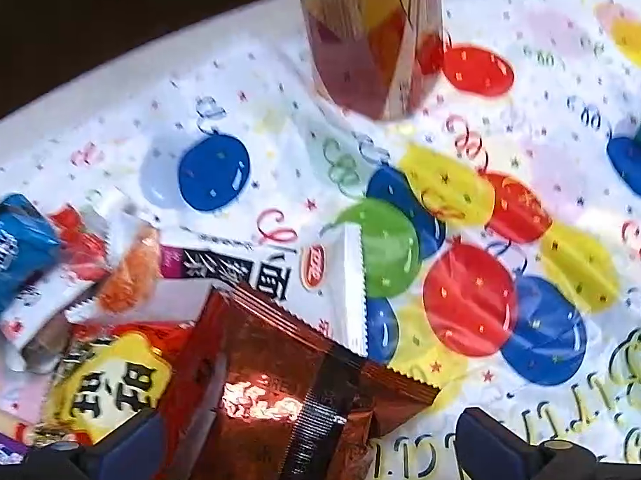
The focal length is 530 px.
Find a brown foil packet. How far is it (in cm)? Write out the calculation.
Pixel: (276, 413)
Edges: (170, 383), (366, 471)
Apparent size = √((366 − 170)² + (471 − 383)²) = 215 px
True size ≈ 7.9 cm
Distance from the camera = focal length × true size ÷ apparent size = 530 × 7.9 ÷ 215 = 19.5 cm
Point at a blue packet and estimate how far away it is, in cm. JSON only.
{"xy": [11, 243], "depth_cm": 22.1}
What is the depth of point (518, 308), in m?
0.225
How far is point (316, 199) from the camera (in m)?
0.267
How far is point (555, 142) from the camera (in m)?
0.254
